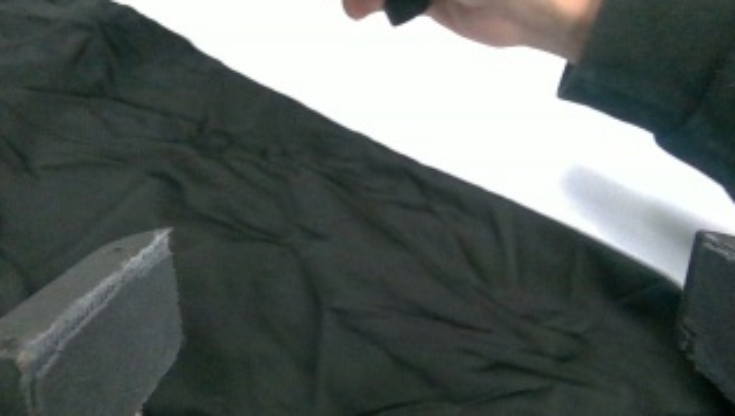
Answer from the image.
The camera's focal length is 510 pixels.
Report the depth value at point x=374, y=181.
247 mm
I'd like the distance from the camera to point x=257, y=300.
191 mm
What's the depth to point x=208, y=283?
191 mm
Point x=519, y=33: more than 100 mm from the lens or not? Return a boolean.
True
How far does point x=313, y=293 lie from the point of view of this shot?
198 mm
